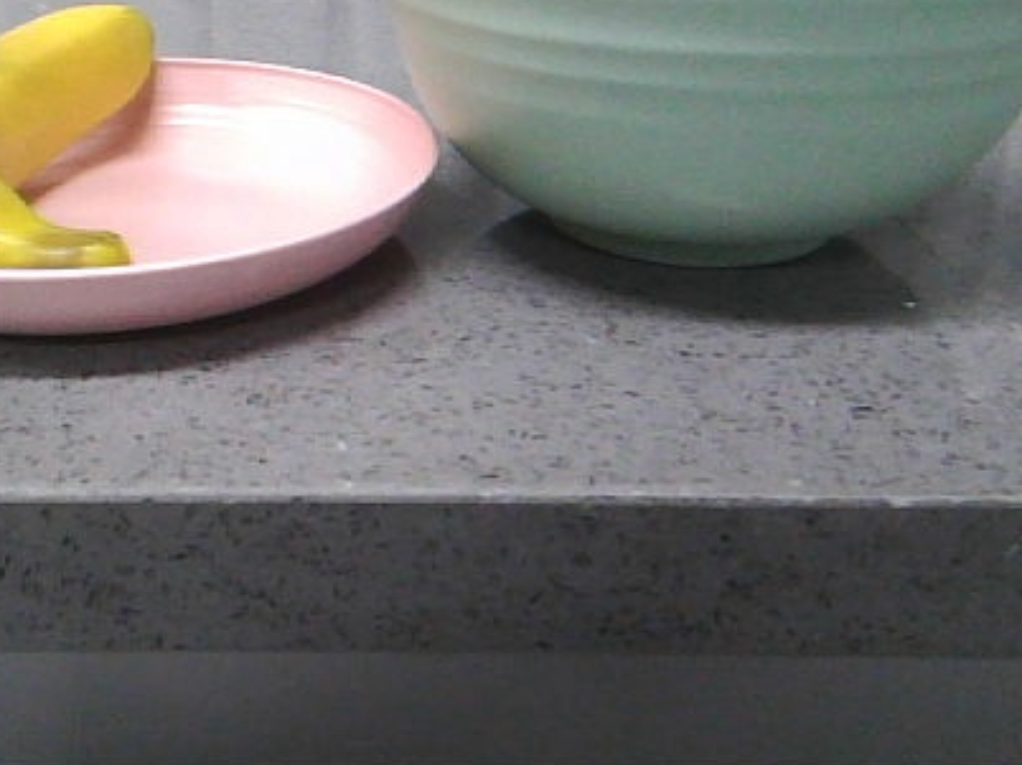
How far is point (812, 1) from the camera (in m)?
0.269
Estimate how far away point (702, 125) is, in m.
0.289
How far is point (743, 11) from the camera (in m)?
0.272
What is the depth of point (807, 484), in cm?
25.4
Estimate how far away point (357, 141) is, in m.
0.423
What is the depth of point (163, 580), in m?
0.259
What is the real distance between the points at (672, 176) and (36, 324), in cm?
15.4
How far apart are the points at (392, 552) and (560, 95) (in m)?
0.117
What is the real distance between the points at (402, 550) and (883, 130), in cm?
14.9
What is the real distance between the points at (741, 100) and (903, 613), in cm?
11.6
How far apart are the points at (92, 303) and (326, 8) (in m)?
0.617
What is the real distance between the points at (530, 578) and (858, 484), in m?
0.069
